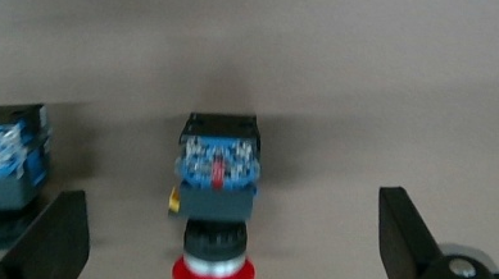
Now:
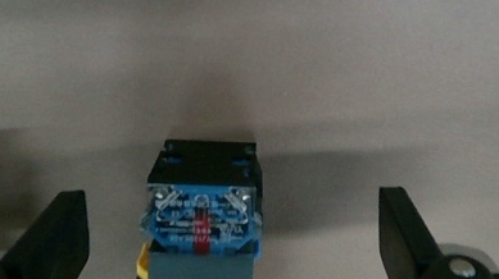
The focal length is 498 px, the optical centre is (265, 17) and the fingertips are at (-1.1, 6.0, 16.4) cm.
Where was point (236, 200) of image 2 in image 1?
[242, 150]
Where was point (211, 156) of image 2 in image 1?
[223, 122]
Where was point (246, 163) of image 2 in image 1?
[249, 127]
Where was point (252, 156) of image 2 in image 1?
[253, 124]
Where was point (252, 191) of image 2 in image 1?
[253, 143]
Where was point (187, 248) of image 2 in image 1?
[207, 185]
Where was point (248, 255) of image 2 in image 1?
[250, 191]
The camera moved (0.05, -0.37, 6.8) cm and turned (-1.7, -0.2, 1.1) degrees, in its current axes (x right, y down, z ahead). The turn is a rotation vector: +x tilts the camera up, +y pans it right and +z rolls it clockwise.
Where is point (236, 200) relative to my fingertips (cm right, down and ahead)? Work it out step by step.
Match in image 1: (242, 150)
Lens distortion: small
With the camera's turn undone = (242, 150) rotated by (1.7, 0.2, -1.1) degrees = (246, 135)
Shift in y = 135 - 200 = -65 px
Pixels from centre = 135 - 17 = 118 px
Depth = (focal length * move down - pixels from centre * move ahead) / shift = (498 * (-0.37) - 118 * 6.8) / (-65) = (-184.26 - 802.4) / (-65) = -986.66 / (-65) = 15.2 cm
Right of the camera = (x - centre x) * depth / focal length = (236 - 265) * 15.2 / 498 = -0.9 cm
Down from the camera = (y - centre y) * depth / focal length = (200 - 17) * 15.2 / 498 = 5.6 cm
Offset = (right, down, depth) - fingertips = (-0.9, 5.6, 15.2) - (-1.1, 6.0, 16.4) = (0.2, -0.4, -1.2) cm
Between the fingers? yes
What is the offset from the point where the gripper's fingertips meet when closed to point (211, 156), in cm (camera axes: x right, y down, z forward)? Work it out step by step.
Match in image 1: (223, 122)
Lens distortion: small
With the camera's turn undone = (223, 122) rotated by (1.7, 0.2, -1.1) degrees = (227, 107)
Shift in y = 107 - 156 = -49 px
Pixels from centre = 107 - 17 = 90 px
Depth = (focal length * move down - pixels from centre * move ahead) / shift = (498 * (-0.37) - 90 * 6.8) / (-49) = (-184.26 - 612) / (-49) = -796.26 / (-49) = 16.3 cm
Right of the camera = (x - centre x) * depth / focal length = (211 - 265) * 16.3 / 498 = -1.8 cm
Down from the camera = (y - centre y) * depth / focal length = (156 - 17) * 16.3 / 498 = 4.5 cm
Offset = (right, down, depth) - fingertips = (-1.8, 4.5, 16.3) - (-1.1, 6.0, 16.4) = (-0.7, -1.5, -0.1) cm
Between the fingers? maybe
